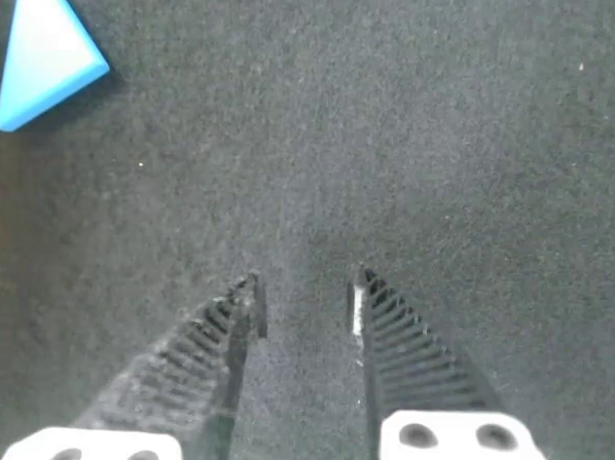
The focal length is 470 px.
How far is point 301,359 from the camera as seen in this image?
14.8 cm

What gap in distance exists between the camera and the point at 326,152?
13.9 centimetres

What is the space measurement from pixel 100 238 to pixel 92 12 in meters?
0.065

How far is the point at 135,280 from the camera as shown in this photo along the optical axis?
0.143 metres

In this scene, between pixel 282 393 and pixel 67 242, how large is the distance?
0.266ft

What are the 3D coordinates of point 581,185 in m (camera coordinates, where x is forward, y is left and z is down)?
(0.142, -0.082, -0.013)

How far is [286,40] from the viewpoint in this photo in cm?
13.4

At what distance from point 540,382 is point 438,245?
0.056 meters

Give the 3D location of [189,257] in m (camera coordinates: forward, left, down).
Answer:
(0.142, 0.036, 0.008)

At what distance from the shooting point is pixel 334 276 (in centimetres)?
14.4

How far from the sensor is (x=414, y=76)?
0.447 feet

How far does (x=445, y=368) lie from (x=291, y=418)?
0.071 metres

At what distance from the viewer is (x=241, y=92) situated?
136mm

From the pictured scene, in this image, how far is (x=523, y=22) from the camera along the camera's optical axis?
135 mm

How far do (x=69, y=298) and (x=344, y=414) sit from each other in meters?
0.093

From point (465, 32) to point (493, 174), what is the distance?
1.65 inches

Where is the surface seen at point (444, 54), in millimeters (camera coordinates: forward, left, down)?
(136, -40, -51)

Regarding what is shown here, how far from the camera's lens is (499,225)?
143 mm
